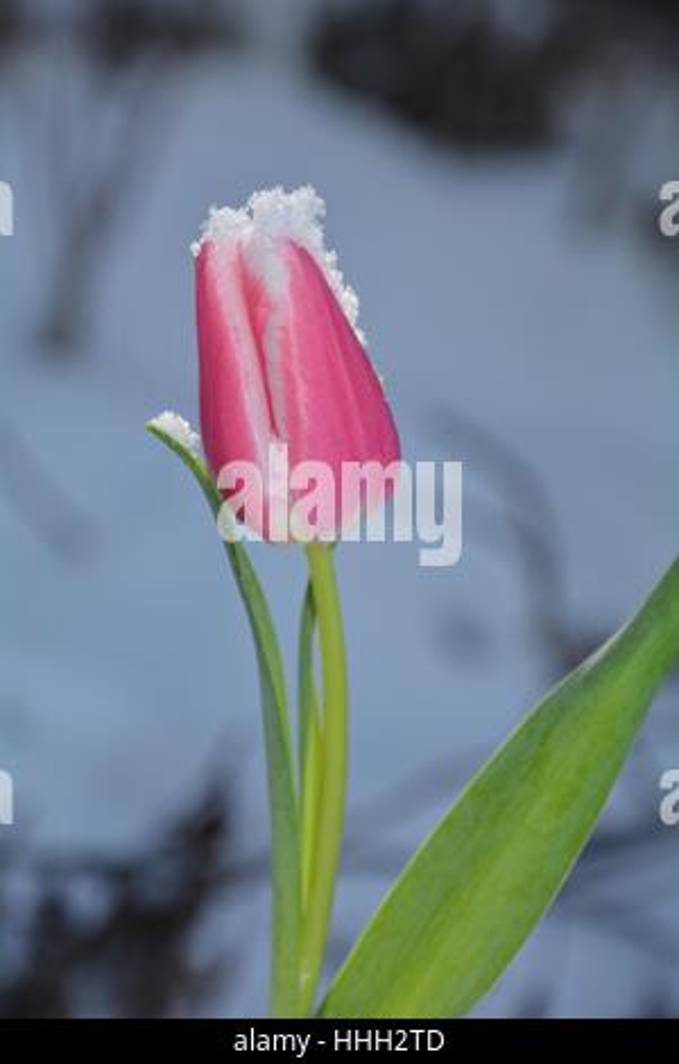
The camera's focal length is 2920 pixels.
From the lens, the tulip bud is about 495 millimetres away.
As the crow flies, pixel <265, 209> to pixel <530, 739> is 107 millimetres.
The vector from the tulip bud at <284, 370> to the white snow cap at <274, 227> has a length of 25 millimetres.
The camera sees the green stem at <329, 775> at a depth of 515 millimetres.
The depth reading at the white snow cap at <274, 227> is 497 millimetres.
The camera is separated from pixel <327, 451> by 496 millimetres.
